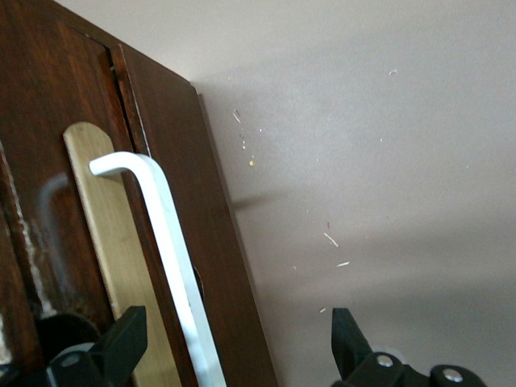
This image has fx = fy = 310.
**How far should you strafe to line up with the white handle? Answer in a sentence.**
To line the gripper up with the white handle, it needs to move 4.1 cm left.

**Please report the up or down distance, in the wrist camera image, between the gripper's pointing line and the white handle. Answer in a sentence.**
For the arm to point straight at the white handle, its up/down shift in the gripper's own frame is 7.6 cm up.

